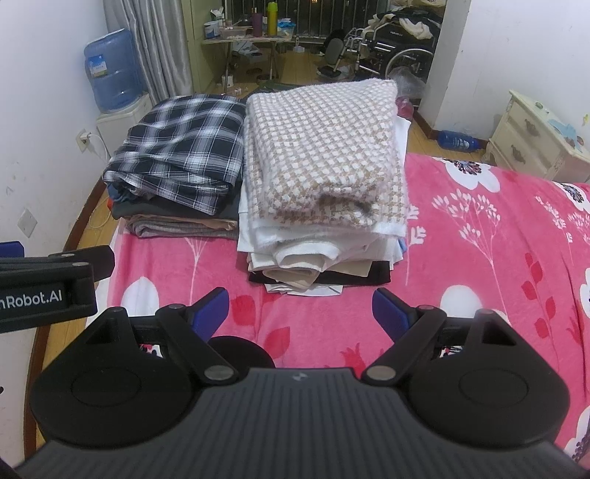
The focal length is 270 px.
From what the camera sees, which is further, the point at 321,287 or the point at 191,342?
the point at 321,287

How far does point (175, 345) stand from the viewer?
0.216ft

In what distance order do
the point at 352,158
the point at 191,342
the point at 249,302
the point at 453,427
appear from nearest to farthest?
the point at 453,427 → the point at 191,342 → the point at 352,158 → the point at 249,302

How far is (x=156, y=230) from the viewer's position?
431mm

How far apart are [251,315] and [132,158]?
1.026 feet

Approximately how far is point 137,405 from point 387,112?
34.6cm

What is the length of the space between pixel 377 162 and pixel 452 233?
1.006 feet

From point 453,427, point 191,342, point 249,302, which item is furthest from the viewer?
point 249,302

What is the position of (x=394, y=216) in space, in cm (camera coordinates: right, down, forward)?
(10.3, -2.1, 29.0)

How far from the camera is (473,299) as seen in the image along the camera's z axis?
0.397 m

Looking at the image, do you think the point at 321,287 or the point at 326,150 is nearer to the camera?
the point at 326,150

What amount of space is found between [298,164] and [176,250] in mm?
271

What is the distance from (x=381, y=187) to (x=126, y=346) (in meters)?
0.264

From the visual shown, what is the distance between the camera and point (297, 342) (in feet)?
1.202

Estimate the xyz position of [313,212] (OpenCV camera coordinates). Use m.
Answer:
(0.014, -0.026, 0.306)

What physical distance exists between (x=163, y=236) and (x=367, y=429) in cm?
47.3

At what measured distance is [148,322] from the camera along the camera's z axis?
0.256 ft

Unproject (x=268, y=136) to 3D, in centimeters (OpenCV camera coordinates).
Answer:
(-3.9, -12.2, 32.2)

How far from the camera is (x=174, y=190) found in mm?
369

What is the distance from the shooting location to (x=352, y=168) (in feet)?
0.884

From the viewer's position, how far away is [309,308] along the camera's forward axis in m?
0.394

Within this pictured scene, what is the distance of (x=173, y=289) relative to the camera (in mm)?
395

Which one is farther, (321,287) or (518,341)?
(321,287)
